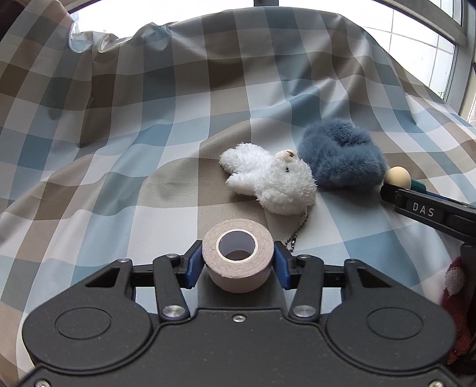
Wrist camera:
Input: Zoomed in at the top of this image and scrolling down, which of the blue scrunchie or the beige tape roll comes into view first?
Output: the blue scrunchie
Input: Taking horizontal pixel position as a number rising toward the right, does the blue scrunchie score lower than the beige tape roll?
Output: no
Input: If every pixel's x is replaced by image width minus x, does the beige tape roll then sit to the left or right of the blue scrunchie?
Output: right
